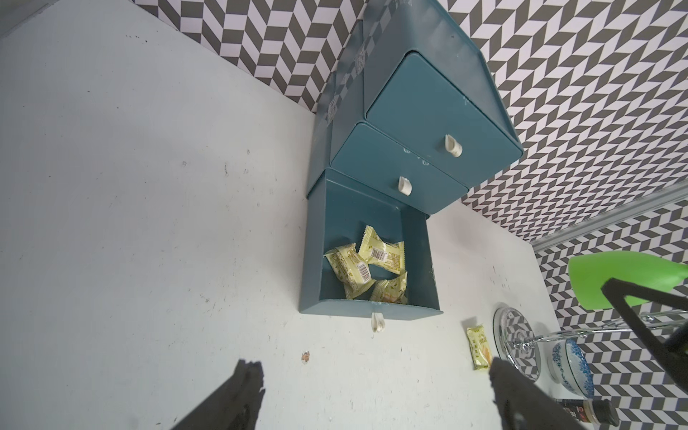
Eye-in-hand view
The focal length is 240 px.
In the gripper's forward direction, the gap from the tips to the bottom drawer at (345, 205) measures 317 mm.
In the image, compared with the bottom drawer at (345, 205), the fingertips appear lower.
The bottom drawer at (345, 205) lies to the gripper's left.
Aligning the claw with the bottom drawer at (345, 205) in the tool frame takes 25 mm left and 65 mm down.
